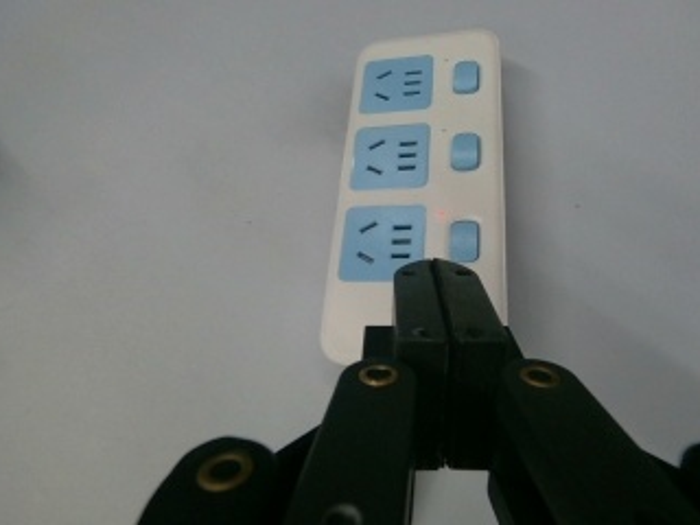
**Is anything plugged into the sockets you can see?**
No, nothing is plugged in.

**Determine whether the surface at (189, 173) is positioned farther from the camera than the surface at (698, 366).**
yes

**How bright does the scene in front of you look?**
It looks rather dim, with muted, greyish lighting.

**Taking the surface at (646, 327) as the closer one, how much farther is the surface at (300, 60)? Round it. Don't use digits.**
twelve centimetres

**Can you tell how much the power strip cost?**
I can't tell its price from a photo.

